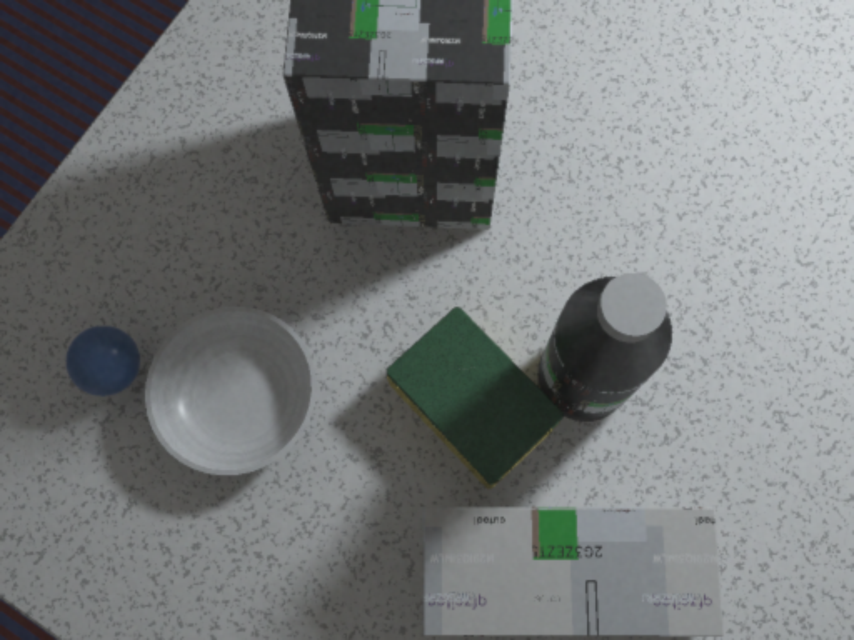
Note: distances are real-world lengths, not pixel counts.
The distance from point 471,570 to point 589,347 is 0.14 metres.
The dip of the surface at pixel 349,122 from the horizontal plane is 90 degrees.
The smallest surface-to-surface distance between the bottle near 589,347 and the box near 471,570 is 0.06 metres.
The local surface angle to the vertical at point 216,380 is 90 degrees.
